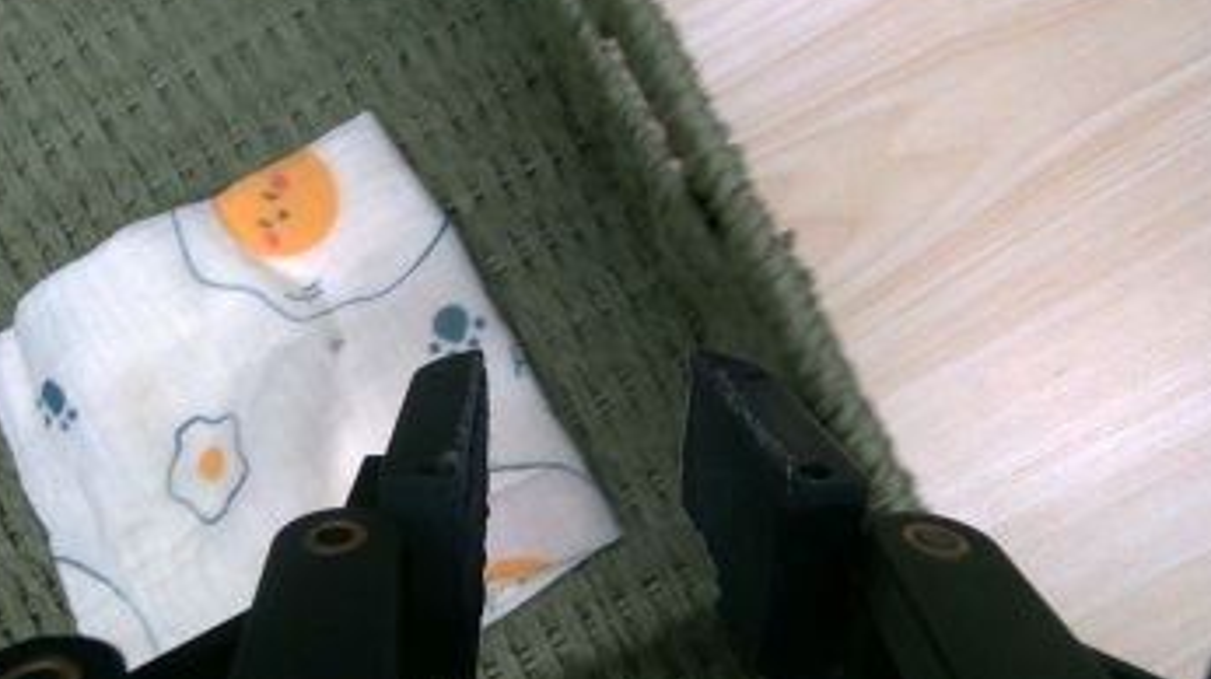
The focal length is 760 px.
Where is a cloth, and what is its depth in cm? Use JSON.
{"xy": [204, 358], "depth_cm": 21.0}
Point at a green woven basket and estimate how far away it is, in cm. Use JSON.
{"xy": [33, 96], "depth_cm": 23.9}
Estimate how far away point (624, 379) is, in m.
0.223
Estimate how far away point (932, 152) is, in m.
0.219
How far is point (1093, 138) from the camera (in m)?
0.215
